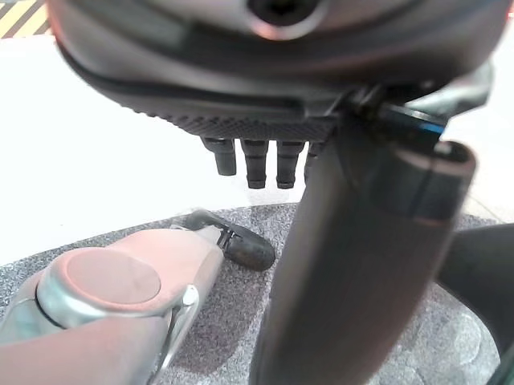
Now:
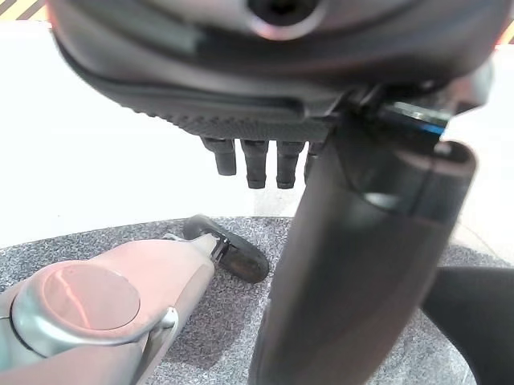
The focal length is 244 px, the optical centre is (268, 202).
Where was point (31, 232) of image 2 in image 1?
[36, 244]
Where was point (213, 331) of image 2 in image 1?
[227, 323]
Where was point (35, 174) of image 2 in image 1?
[34, 186]
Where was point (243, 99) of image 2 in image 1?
on the gripper
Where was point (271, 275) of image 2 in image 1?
[278, 261]
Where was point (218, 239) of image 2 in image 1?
[221, 230]
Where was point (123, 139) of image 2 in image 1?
[117, 143]
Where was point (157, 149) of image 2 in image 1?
[151, 149]
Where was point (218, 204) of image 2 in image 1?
[217, 197]
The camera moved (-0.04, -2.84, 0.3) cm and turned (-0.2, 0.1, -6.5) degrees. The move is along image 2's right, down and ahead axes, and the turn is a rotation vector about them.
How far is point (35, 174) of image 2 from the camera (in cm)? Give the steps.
Match in image 1: (34, 186)
Lens distortion: small
With the camera's turn undone = (34, 186) rotated by (0.2, -0.1, 6.5) degrees = (36, 159)
Parallax in y = 159 − 174 = -15 px
Pixels from centre = 159 − 202 = -43 px
Depth = (focal length × move down − pixels from centre × move ahead) / parallax = (244 × (-2.84) − (-43) × 0.3) / (-15) = (-692.96 − (-12.9)) / (-15) = -680.06 / (-15) = 45.3 cm
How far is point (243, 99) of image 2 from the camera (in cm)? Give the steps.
Match in image 1: it moves with the camera, so can't triangulate
Depth by eye ≈ 5.1 cm
